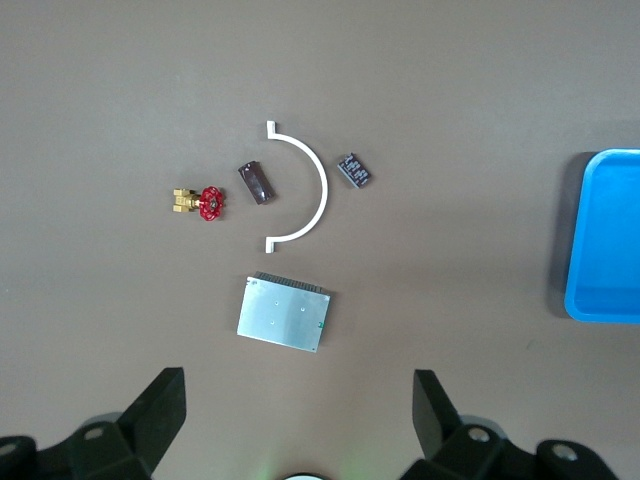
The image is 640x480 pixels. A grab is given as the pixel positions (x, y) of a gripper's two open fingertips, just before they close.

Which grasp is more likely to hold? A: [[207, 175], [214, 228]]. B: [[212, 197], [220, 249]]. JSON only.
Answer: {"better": "A", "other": "finger_hits_object"}

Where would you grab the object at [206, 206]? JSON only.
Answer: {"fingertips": [[205, 176], [216, 228]]}

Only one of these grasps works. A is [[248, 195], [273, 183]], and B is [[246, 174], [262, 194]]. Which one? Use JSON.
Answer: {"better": "A", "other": "too_narrow"}

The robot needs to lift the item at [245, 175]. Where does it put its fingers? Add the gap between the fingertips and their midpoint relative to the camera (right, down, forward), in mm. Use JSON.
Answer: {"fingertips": [[244, 190], [270, 174]], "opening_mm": 48, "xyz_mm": [-101, -95, 597]}

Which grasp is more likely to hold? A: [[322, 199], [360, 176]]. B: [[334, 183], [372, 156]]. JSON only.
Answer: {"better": "B", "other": "finger_hits_object"}

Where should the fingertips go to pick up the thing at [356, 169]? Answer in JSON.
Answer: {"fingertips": [[341, 181], [366, 159]]}

